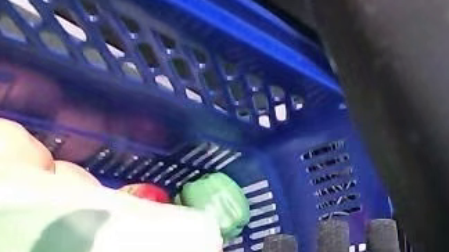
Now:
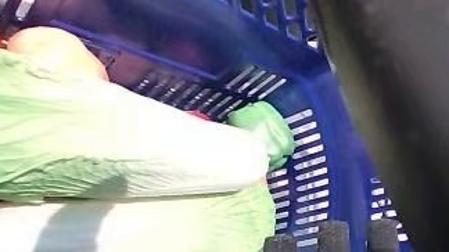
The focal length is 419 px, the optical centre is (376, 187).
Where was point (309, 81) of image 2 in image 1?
[265, 153]
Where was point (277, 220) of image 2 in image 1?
out of view
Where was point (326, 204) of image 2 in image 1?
out of view
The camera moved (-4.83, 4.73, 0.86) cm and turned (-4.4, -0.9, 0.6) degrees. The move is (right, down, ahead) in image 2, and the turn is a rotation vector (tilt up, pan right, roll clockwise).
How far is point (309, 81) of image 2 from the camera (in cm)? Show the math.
Same point in image 1: (265, 153)
Lens distortion: small
Corrected for the turn = (265, 153) rotated by (4.4, 0.9, -0.6) degrees = (271, 122)
Parallax in y = 122 - 81 = 41 px
Pixels from centre = 122 - 187 = -65 px
Depth = (focal length * move down - pixels from centre * move ahead) / parallax = (419 * 4.73 - (-65) * 0.86) / 41 = (1981.87 - (-55.9)) / 41 = 2037.77 / 41 = 49.7 cm
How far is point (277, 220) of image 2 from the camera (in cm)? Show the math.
Same point in image 1: out of view, so can't triangulate
Depth ~ 49.5 cm
